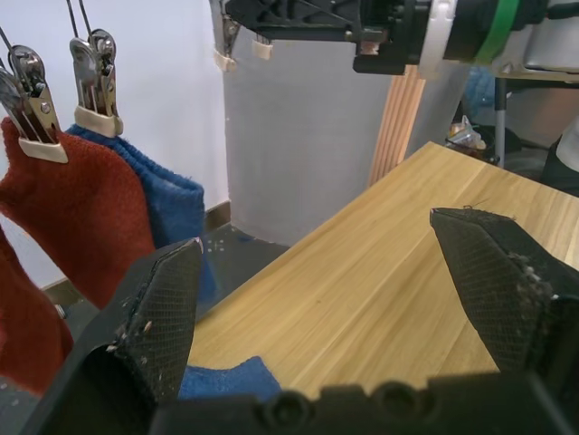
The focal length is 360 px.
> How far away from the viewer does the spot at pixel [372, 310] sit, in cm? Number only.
34.8
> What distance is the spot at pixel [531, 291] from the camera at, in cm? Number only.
6.4
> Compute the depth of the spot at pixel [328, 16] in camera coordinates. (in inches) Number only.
6.7
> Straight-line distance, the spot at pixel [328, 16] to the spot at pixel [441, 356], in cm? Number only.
28.8
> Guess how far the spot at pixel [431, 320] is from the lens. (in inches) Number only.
13.6
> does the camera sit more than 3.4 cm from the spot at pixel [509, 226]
Yep.
